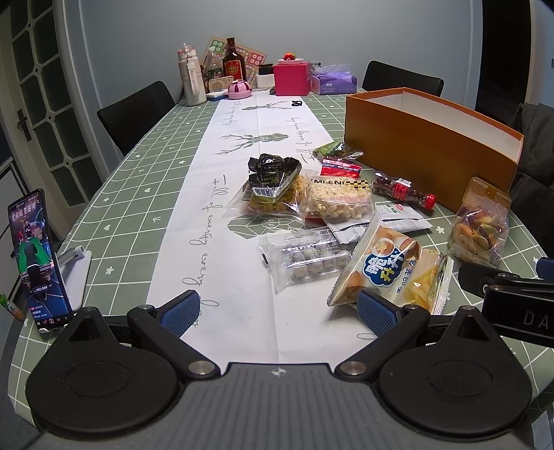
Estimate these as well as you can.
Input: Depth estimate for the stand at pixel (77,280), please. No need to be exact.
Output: 11 inches
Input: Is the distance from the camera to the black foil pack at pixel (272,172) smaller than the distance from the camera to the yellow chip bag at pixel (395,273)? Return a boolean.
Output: false
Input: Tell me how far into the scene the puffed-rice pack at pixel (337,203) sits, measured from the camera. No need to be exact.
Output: 11 inches
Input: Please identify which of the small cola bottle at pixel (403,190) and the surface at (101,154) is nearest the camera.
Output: the small cola bottle at pixel (403,190)
